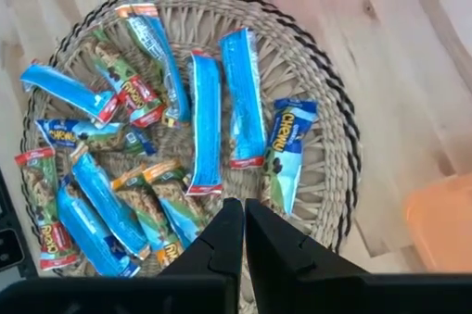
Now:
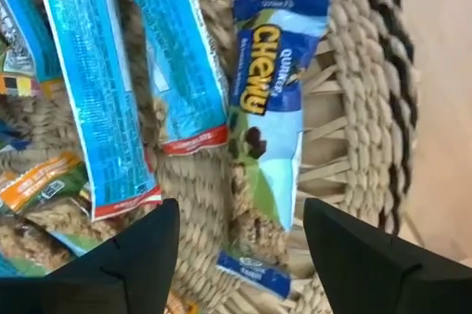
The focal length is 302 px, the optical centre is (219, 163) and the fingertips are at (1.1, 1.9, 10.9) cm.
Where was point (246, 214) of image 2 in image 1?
[267, 201]
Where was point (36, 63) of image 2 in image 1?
[180, 113]
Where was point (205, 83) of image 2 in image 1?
[257, 134]
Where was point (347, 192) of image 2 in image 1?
[323, 202]
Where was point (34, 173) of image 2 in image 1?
[158, 167]
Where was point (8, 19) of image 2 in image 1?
[175, 94]
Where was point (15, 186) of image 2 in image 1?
[149, 171]
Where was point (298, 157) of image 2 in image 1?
[297, 177]
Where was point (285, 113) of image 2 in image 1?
[292, 153]
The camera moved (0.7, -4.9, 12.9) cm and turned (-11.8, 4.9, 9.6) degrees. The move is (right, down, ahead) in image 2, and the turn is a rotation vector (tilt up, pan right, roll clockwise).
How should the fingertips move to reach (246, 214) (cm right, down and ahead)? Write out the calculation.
Match in image 1: (267, 201)
Lens distortion: small
With the camera's turn undone = (267, 201) rotated by (11.8, -4.9, -9.6) degrees = (241, 132)
Parallax in y = 132 - 214 = -82 px
Pixels from centre = 132 - 163 = -31 px
Depth = (focal length · move down - pixels from centre · move ahead) / parallax = (302 · (-4.9) - (-31) · 12.9) / (-82) = (-1479.8 - (-399.9)) / (-82) = -1079.9 / (-82) = 13.2 cm
Right of the camera = (x - centre x) · depth / focal length = (246 - 219) · 13.2 / 302 = 1.2 cm
Down from the camera = (y - centre y) · depth / focal length = (214 - 163) · 13.2 / 302 = 2.2 cm
Offset = (right, down, depth) - fingertips = (1.2, 2.2, 13.2) - (1.1, 1.9, 10.9) = (0.1, 0.3, 2.3) cm
Between the fingers? no
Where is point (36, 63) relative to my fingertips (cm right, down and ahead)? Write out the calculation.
Match in image 1: (180, 113)
Lens distortion: small
With the camera's turn undone = (180, 113) rotated by (11.8, -4.9, -9.6) degrees = (137, 55)
Parallax in x = 137 - 36 = 101 px
Pixels from centre = 137 - 219 = -82 px
Depth = (focal length · move right - pixels from centre · move ahead) / parallax = (302 · 0.7 - (-82) · 12.9) / 101 = (211.4 - (-1057.8)) / 101 = 1269.2 / 101 = 12.6 cm
Right of the camera = (x - centre x) · depth / focal length = (36 - 219) · 12.6 / 302 = -7.6 cm
Down from the camera = (y - centre y) · depth / focal length = (63 - 163) · 12.6 / 302 = -4.2 cm
Offset = (right, down, depth) - fingertips = (-7.6, -4.2, 12.6) - (1.1, 1.9, 10.9) = (-8.7, -6.1, 1.7) cm
Between the fingers? no
